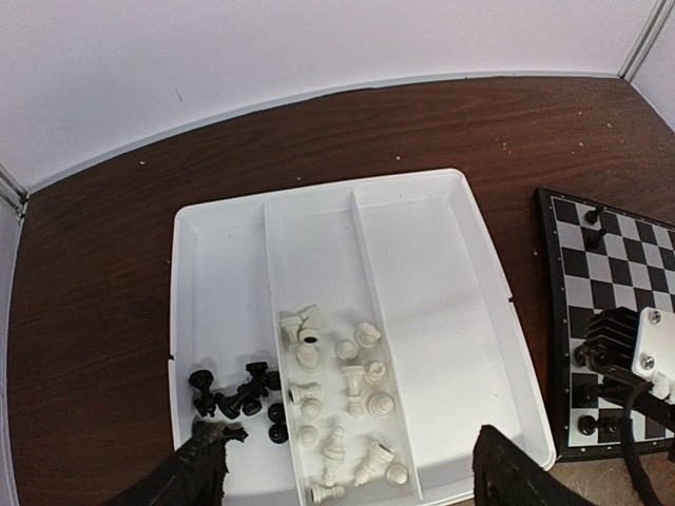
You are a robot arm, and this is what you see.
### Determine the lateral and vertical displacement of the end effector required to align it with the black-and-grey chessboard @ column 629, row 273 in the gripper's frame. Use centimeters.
29.9 cm right; 4.7 cm down

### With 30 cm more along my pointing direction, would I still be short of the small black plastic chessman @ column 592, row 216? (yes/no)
no

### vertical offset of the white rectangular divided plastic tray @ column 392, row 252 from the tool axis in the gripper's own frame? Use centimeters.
3.7 cm down

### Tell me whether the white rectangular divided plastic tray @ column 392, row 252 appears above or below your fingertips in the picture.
above

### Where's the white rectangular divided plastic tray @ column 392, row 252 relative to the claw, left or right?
right

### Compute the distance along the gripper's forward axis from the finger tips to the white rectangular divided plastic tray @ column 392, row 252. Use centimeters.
approximately 23.3 cm

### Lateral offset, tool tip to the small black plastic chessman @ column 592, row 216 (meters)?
0.265 m right

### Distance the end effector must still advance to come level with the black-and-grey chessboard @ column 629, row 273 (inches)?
approximately 8.2 in

